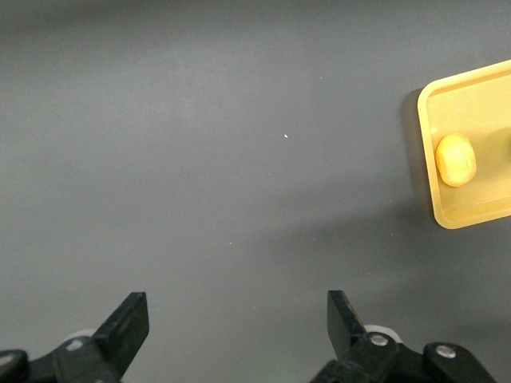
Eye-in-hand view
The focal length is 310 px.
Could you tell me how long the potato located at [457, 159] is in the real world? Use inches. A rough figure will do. 4 inches
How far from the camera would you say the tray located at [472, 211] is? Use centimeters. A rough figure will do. 57 centimeters
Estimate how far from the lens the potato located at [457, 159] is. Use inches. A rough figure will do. 20 inches
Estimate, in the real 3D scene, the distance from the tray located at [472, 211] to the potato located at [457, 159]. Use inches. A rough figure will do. 5 inches
